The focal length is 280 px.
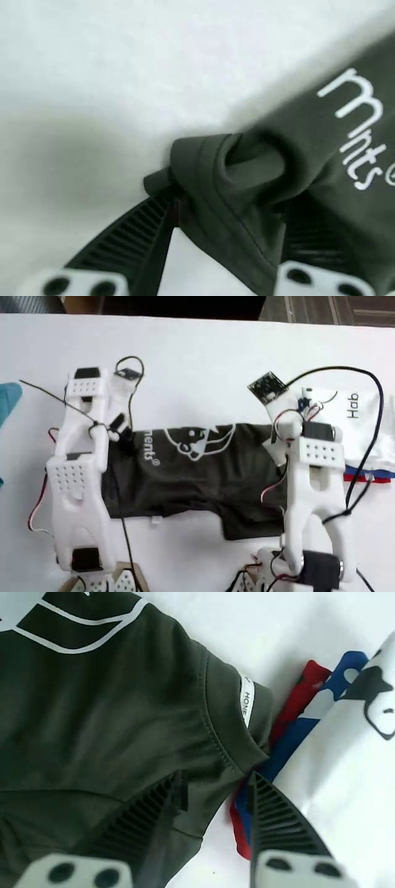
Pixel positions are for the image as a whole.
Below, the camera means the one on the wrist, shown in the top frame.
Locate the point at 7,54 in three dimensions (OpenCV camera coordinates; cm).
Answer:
(-5.9, -2.9, 8.6)

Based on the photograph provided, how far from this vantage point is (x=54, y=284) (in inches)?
2.87

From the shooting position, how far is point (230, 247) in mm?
133

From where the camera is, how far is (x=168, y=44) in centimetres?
8.9

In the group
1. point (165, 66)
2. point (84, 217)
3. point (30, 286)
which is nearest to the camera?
point (30, 286)

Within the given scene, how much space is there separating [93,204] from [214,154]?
60mm

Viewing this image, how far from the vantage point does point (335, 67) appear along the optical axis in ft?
0.328

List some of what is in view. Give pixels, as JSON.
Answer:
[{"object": "dark shirt", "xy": [321, 155]}]

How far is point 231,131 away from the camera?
0.110 meters

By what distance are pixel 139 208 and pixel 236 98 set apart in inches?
2.21

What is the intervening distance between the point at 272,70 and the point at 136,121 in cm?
5.2

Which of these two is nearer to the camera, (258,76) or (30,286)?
(30,286)

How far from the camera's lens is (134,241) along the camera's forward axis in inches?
3.63

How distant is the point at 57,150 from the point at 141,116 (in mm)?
35

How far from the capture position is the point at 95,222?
13.0 cm

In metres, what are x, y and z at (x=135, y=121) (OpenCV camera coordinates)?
(-0.023, -0.010, 0.103)

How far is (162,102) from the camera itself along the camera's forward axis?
0.330 ft
